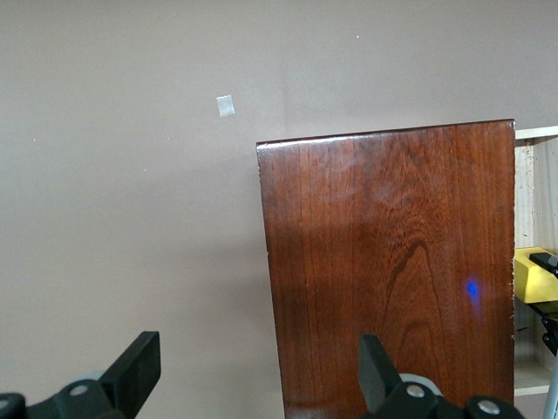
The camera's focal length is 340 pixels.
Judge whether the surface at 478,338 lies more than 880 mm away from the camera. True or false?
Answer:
false
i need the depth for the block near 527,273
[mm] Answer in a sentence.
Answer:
From the lens, the block near 527,273 is about 380 mm away.
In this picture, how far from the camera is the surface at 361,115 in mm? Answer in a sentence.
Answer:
In this image, the depth of the surface at 361,115 is roughly 535 mm.
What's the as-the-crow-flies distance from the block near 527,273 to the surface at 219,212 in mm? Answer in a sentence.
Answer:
The distance from the block near 527,273 to the surface at 219,212 is 427 mm.
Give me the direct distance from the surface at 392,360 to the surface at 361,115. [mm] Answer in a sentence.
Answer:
The vector from the surface at 392,360 to the surface at 361,115 has a length of 357 mm.
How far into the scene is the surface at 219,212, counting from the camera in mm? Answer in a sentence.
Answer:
From where the picture was taken, the surface at 219,212 is about 556 mm away.
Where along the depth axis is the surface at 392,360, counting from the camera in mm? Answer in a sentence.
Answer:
The camera is separated from the surface at 392,360 by 369 mm.
